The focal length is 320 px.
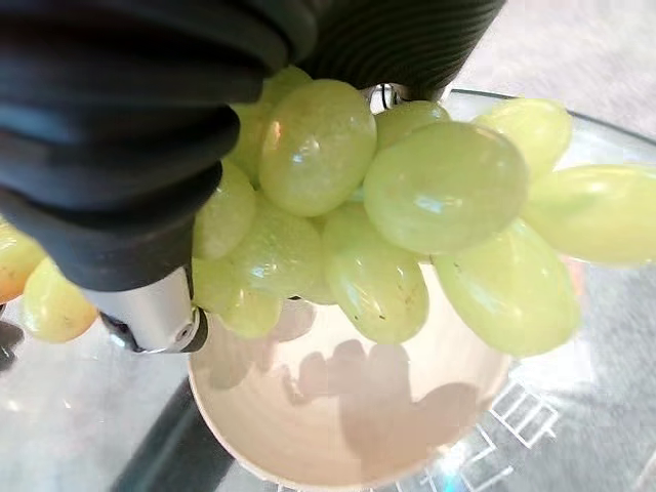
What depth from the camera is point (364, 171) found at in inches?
3.16

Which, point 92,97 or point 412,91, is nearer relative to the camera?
point 92,97

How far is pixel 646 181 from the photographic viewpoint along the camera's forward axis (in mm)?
68

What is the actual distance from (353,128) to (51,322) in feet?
0.322

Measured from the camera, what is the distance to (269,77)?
5.7 cm

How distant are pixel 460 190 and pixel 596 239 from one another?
0.037 meters

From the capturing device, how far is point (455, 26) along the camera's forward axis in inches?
2.73

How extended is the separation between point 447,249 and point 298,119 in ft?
0.150

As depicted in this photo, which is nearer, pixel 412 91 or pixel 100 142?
pixel 100 142

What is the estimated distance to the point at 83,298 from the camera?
0.090 meters

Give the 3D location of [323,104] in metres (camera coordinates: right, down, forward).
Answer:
(0.002, -0.036, 0.072)

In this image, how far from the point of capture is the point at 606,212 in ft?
0.232

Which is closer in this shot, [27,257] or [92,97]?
[92,97]

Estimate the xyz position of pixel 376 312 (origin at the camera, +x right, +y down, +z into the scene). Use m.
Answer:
(0.017, 0.013, 0.085)

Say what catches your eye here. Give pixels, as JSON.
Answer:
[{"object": "grapes", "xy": [409, 204]}, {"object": "plate", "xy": [338, 429]}]

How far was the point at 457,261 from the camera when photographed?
0.265ft

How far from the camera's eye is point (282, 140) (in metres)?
0.076

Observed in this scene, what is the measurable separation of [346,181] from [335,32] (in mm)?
32
